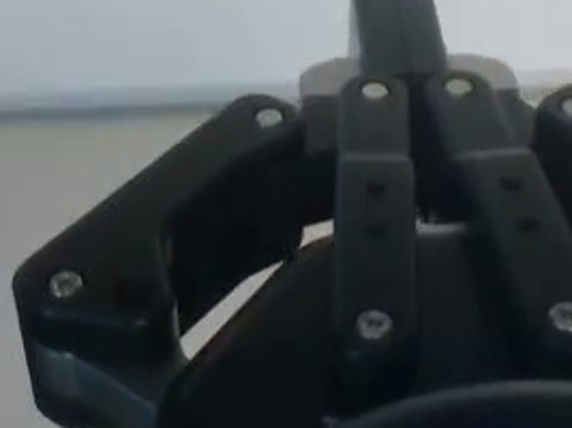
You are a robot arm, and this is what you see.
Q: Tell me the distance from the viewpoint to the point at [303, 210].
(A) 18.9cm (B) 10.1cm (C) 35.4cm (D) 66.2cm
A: A
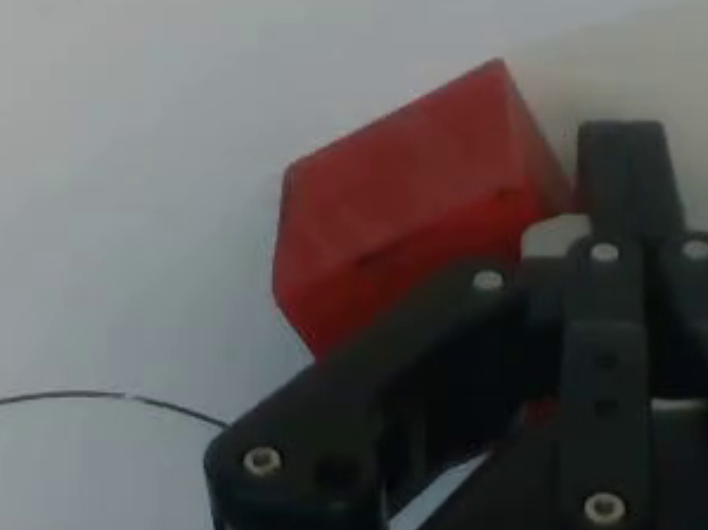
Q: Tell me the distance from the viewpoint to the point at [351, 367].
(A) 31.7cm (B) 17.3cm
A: B
